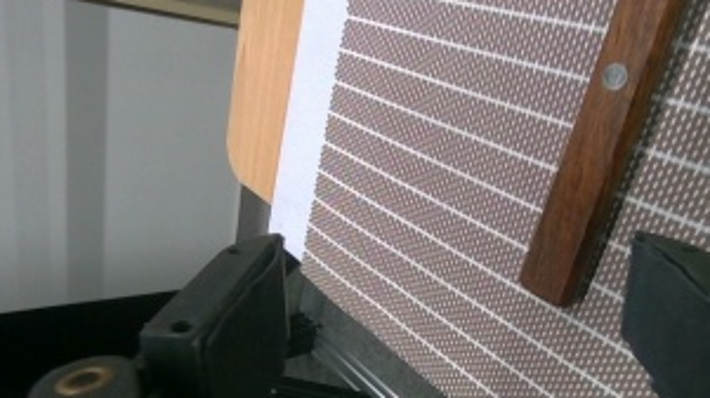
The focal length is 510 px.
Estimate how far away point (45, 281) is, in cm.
114.4
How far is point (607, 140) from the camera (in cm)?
12.4
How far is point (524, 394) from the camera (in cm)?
16.2
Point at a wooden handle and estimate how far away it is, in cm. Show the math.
Location: (609, 121)
Edge pixels: (581, 113), (639, 134)
Apparent span = sqrt((639 - 581)^2 + (134 - 113)^2) = 62 px
Actual span: about 1.5 cm
Depth = focal length * actual span / apparent span = 510 * 1.5 / 62 = 12.3 cm
